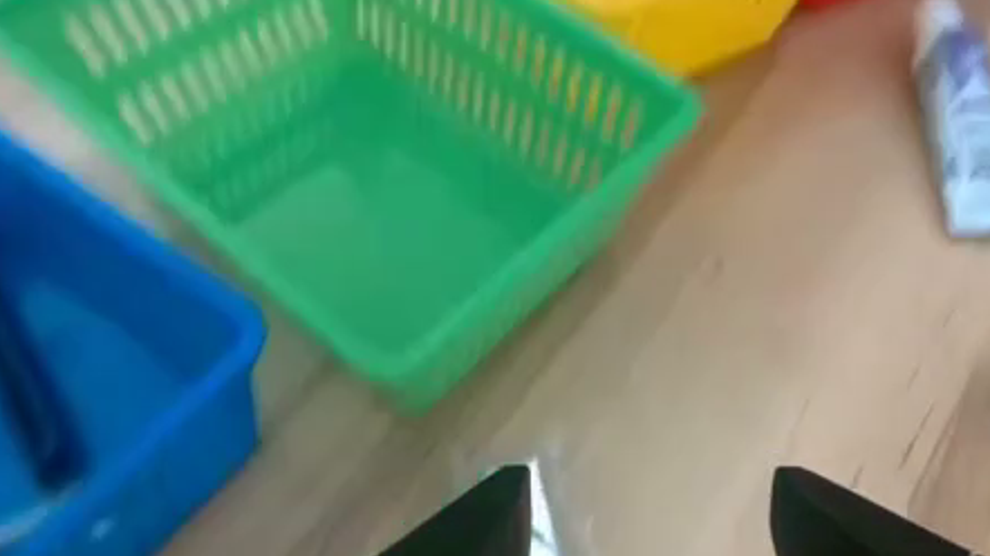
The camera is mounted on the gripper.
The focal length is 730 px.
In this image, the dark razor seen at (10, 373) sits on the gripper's left.
